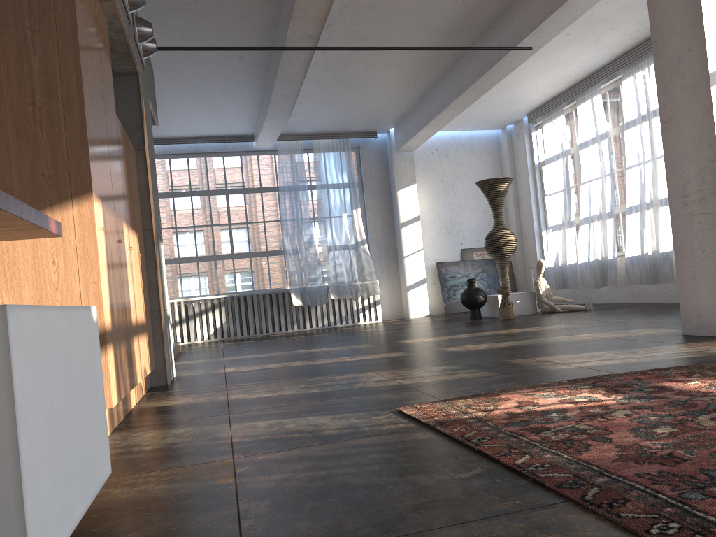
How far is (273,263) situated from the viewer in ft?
41.3

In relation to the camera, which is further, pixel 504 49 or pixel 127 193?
pixel 504 49

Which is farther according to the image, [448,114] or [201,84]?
[448,114]

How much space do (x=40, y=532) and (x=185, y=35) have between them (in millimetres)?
7415

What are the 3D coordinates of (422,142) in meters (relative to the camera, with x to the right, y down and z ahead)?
(0.76, -2.75, 12.26)

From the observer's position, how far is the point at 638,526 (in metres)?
1.44

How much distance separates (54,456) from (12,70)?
250 centimetres

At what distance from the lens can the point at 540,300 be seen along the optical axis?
10077 millimetres

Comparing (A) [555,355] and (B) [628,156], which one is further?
(B) [628,156]

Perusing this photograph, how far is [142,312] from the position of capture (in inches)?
189

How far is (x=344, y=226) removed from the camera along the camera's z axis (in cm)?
1267

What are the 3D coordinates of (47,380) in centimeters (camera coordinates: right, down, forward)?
(-76, 22, 140)

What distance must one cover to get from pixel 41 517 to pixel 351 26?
7492 mm

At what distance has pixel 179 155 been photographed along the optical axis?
1219cm

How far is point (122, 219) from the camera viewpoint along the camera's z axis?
414cm

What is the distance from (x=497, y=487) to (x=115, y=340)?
245 cm

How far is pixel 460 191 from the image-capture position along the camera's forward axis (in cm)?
1374

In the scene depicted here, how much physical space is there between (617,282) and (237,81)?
710 cm

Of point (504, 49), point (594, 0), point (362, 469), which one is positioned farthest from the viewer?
point (504, 49)

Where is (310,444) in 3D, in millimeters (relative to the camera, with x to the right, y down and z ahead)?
(-311, 686, 2619)

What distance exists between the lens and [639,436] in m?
2.17

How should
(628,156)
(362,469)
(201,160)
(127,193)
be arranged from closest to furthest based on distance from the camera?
(362,469) → (127,193) → (628,156) → (201,160)

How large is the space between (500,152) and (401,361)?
32.0 feet
